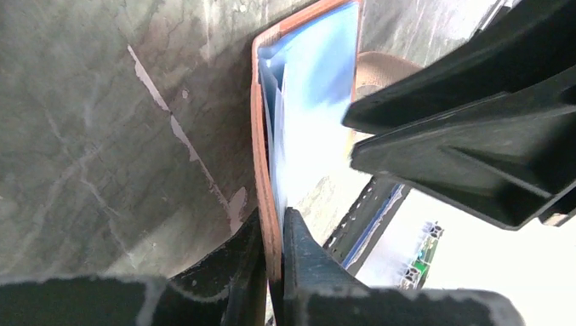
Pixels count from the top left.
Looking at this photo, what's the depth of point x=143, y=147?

Close to 12.0 centimetres.

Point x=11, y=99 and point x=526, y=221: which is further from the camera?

Farther: point x=526, y=221

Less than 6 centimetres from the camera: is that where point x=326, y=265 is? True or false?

False

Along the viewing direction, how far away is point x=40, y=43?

Looks like 8.6 centimetres.

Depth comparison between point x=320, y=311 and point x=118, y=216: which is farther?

Point x=118, y=216 lies farther out.

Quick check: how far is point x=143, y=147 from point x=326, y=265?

Best guess: 7.1 centimetres.

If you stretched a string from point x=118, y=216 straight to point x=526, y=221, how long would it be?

Close to 16.2 centimetres.

